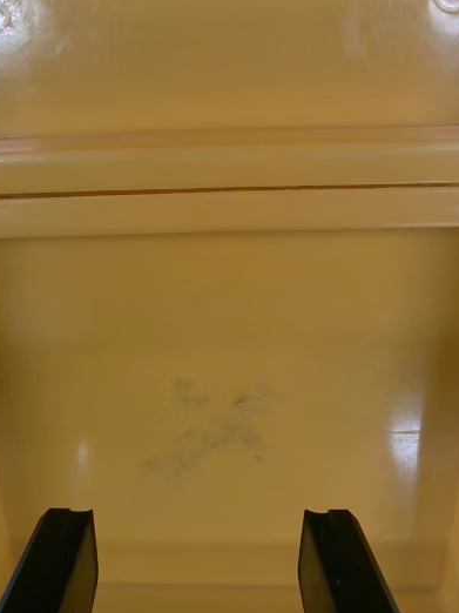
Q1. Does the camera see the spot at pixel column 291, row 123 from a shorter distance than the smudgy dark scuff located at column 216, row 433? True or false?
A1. true

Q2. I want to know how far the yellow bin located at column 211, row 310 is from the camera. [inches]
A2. 10.0in

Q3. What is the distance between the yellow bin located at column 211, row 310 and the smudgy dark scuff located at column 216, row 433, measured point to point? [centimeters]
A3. 8.1cm

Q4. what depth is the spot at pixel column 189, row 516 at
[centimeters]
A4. 30.8cm

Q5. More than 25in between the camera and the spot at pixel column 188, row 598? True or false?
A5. false

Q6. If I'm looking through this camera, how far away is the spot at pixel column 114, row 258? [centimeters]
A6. 24.3cm

